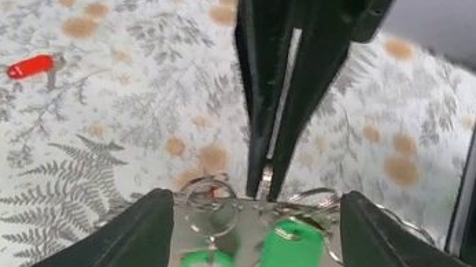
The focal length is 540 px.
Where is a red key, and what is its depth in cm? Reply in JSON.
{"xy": [36, 65], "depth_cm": 57.2}
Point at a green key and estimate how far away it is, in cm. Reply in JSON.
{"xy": [292, 255], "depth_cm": 19.8}
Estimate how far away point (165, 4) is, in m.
0.692
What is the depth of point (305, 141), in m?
0.579
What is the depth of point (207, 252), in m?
0.212
